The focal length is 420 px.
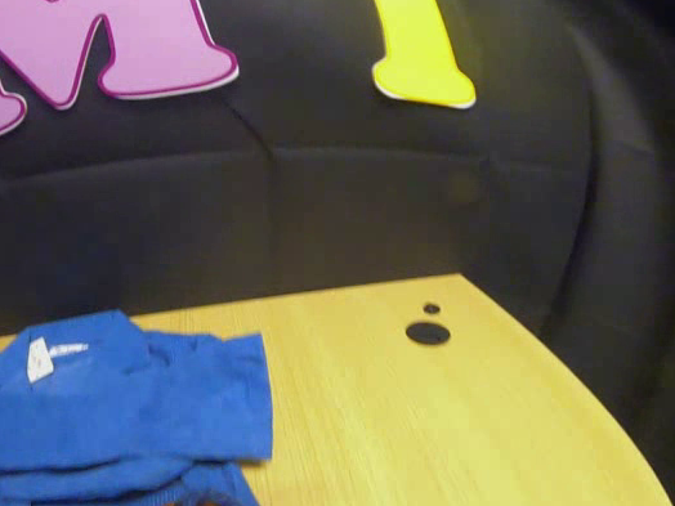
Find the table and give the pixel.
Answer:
(464, 452)

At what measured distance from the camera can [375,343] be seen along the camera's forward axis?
469 mm

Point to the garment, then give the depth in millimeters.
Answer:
(90, 426), 292 millimeters

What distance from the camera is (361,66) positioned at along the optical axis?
18.26 inches

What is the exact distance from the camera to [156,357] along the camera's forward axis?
1.339 feet

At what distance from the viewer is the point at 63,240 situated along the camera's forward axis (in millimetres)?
430

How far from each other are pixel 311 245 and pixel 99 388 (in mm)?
332

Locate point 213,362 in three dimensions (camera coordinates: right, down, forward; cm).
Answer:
(-12.1, 12.2, 38.0)

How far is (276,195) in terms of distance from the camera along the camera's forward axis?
0.501 m

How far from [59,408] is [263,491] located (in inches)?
9.18

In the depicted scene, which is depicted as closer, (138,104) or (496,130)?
(138,104)

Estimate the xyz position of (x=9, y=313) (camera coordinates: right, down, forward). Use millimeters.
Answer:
(-451, 77, 438)

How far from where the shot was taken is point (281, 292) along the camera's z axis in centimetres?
57.1

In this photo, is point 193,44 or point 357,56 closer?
point 193,44

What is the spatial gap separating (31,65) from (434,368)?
1.899 feet

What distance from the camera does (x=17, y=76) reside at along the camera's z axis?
1.072ft

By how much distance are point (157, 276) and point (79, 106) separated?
26.8 cm

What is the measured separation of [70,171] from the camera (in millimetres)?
399

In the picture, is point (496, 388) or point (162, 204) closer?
point (496, 388)
